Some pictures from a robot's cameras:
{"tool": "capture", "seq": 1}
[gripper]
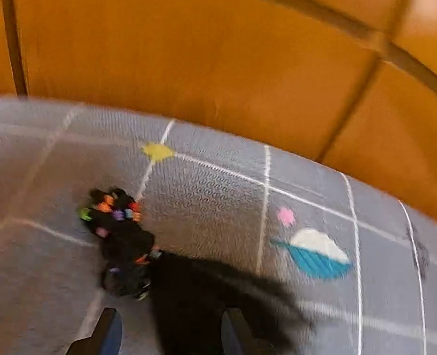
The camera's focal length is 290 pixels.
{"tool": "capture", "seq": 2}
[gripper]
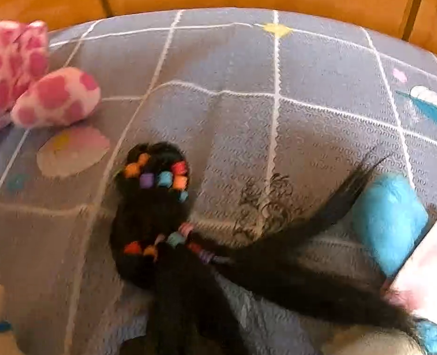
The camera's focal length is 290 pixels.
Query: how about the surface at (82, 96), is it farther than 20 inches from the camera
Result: No
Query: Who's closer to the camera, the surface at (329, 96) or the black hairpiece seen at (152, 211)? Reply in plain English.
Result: The black hairpiece seen at (152, 211) is nearer the lens.
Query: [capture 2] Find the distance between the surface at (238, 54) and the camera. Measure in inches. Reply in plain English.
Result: About 9.5 inches.
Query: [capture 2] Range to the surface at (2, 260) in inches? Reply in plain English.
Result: Somewhere near 5.8 inches.
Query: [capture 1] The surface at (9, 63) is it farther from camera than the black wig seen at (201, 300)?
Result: Yes
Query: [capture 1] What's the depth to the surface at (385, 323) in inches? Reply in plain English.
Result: Looks like 8.4 inches.
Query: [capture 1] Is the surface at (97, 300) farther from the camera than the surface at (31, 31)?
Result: No
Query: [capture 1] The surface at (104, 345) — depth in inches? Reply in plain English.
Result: Its depth is about 3.0 inches.
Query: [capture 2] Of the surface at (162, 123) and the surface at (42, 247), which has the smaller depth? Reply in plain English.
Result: The surface at (42, 247), it seems.
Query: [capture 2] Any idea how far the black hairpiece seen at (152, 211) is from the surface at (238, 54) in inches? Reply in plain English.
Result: About 6.8 inches, straight-line.
